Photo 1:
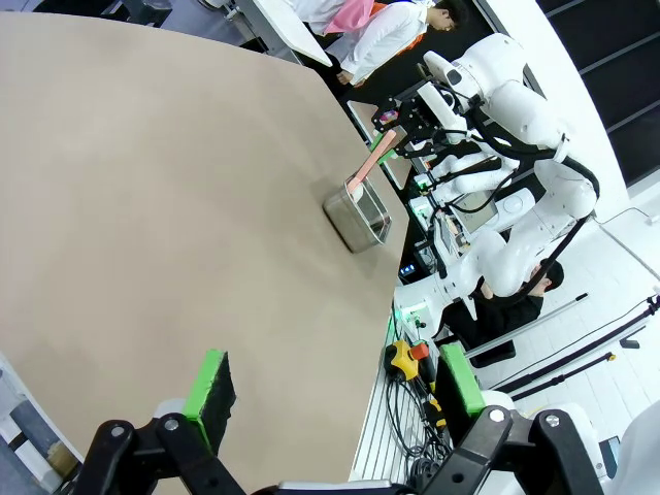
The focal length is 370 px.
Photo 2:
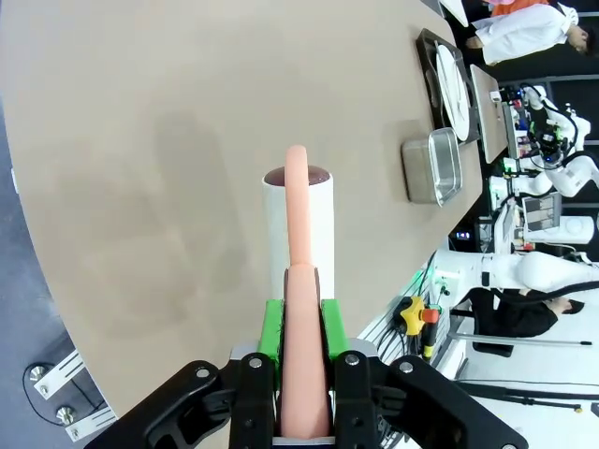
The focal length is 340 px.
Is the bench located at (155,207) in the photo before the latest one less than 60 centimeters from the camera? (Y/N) Y
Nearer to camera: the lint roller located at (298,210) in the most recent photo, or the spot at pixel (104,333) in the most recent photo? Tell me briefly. I'd say the lint roller located at (298,210) in the most recent photo.
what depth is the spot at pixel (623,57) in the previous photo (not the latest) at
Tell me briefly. 308.5 centimeters or so.
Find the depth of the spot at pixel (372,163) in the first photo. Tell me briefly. Its depth is about 65.1 centimeters.
